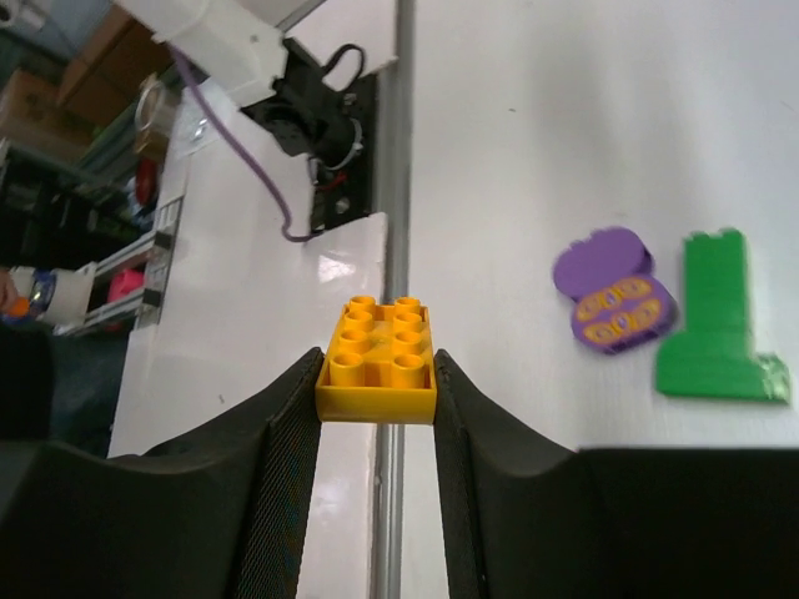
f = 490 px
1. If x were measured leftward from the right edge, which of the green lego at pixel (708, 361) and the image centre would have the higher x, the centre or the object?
the centre
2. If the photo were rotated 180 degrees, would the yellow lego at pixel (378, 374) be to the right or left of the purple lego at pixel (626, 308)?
right
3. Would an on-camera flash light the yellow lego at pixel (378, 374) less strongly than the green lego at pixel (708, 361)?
no
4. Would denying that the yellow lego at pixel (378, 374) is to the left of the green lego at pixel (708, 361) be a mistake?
yes
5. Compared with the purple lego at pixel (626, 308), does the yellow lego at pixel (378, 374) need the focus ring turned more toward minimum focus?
yes
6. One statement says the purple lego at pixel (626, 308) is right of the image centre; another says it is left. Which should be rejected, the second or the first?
the second
